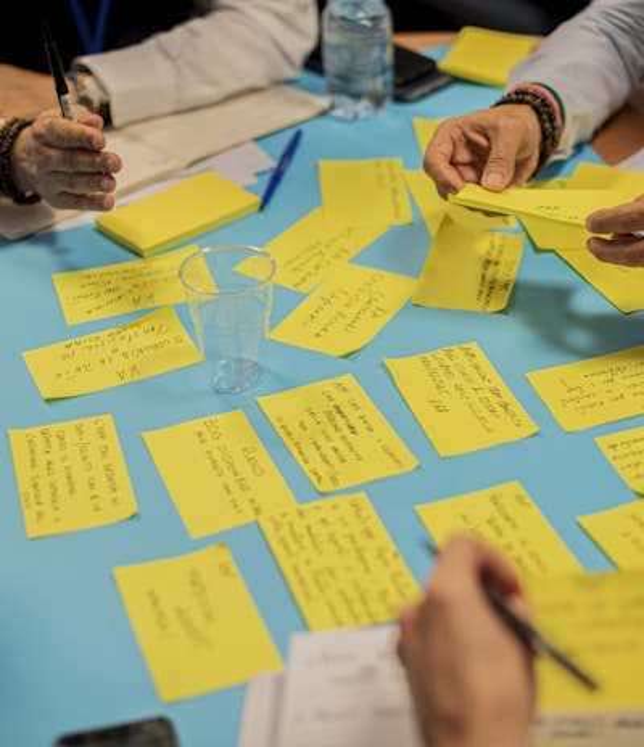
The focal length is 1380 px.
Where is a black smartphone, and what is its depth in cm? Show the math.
Location: (404, 73)
Endpoints: (308, 58), (451, 79)
Span in pixels = sqrt((451 - 308)**2 + (79 - 58)**2) = 145 px
Physical span ~ 13.9 cm
Distance = focal length * physical span / span in pixels = 1380 * 13.9 / 145 = 132.3 cm
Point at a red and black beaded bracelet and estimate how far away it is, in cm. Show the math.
Location: (543, 118)
Endpoints: (520, 87), (554, 150)
Span in pixels = sqrt((554 - 520)**2 + (150 - 87)**2) = 72 px
Physical span ~ 5.9 cm
Distance = focal length * physical span / span in pixels = 1380 * 5.9 / 72 = 113.1 cm
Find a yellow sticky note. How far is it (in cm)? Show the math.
Location: (541, 202)
Endpoints: (449, 198), (627, 202)
Span in pixels = sqrt((627 - 449)**2 + (202 - 198)**2) = 178 px
Physical span ~ 13.0 cm
Distance = focal length * physical span / span in pixels = 1380 * 13.0 / 178 = 100.8 cm
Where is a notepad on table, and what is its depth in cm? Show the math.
Location: (177, 213)
Endpoints: (102, 232), (255, 195)
Span in pixels = sqrt((255 - 102)**2 + (232 - 195)**2) = 157 px
Physical span ~ 12.8 cm
Distance = focal length * physical span / span in pixels = 1380 * 12.8 / 157 = 112.5 cm
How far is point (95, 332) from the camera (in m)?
1.015
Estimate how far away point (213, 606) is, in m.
0.814
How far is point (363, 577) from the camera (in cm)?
82.5
